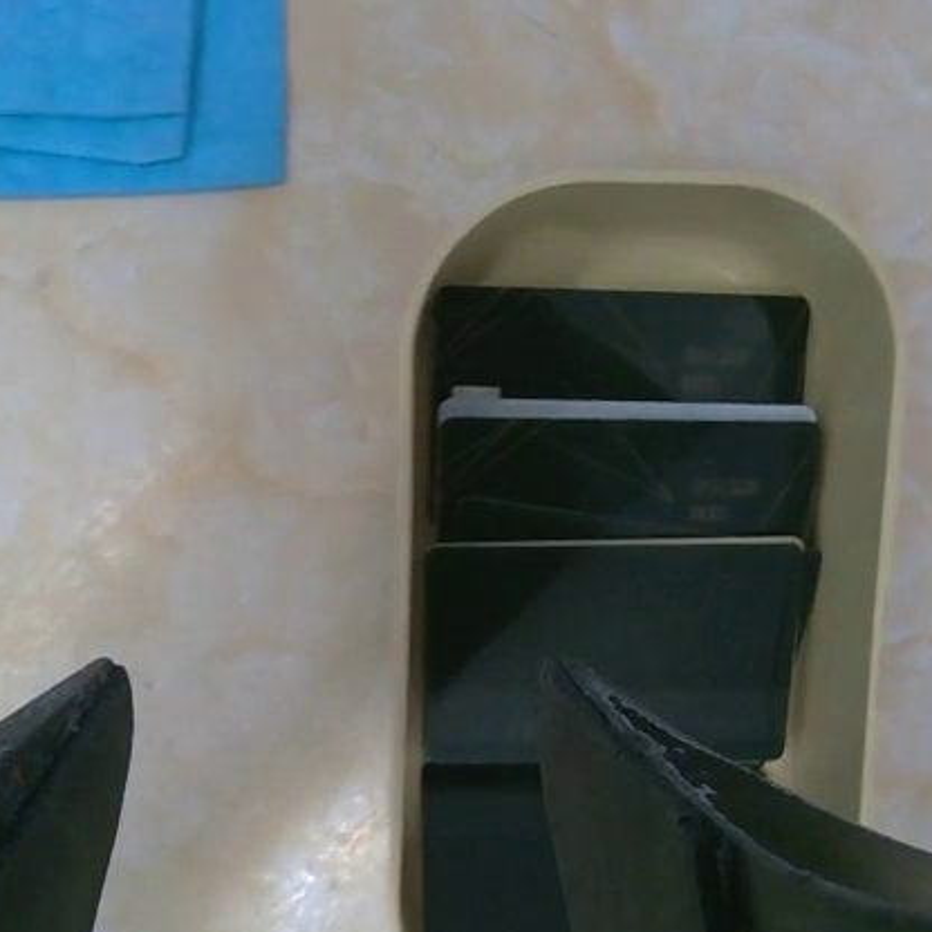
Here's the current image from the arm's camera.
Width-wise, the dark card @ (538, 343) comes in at 0.024 m.
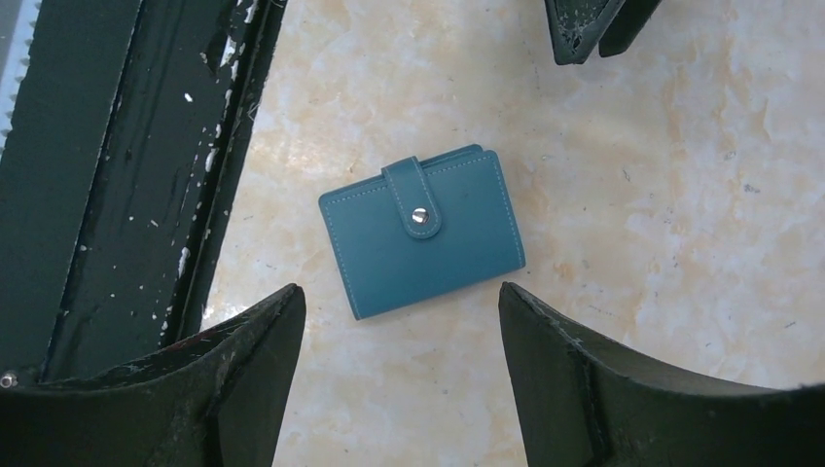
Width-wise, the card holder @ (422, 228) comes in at 0.103 m.
